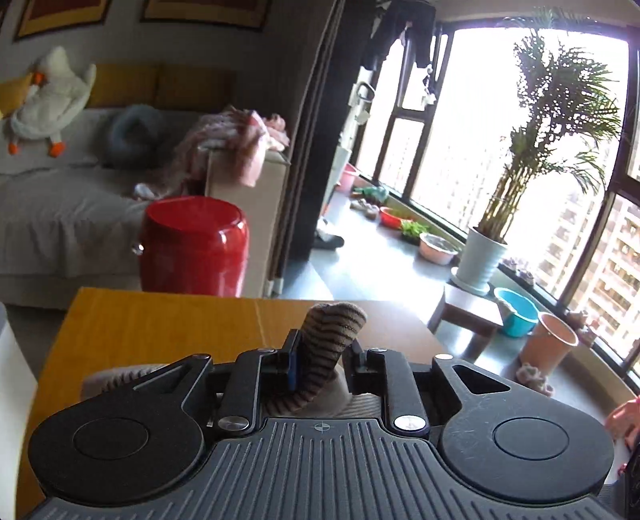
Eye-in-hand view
How far does the camera sit from pixel <69, 321>? A rough figure will do. I'd say 1ft.
how about pixel <423, 179>, is it farther than 20ft from the camera
(Y/N) N
Estimate the camera's range to pixel <183, 319>. A rough figure will do. I'd say 1ft.
Pixel <241, 313>: less than 0.7ft from camera? (Y/N) N
Any idea how far pixel <227, 95> is from pixel <241, 313>? A rough figure will do. Best guess: 5ft.
Estimate the camera's range to pixel <227, 95>. A rough figure will do. I'd say 4ft.
Please compute the straight-line distance between pixel <183, 319> and pixel <473, 274>. A rough figure will do. Just about 6ft.
How far off is pixel <360, 161> from whoever took this picture? A rough figure will do. 13ft.
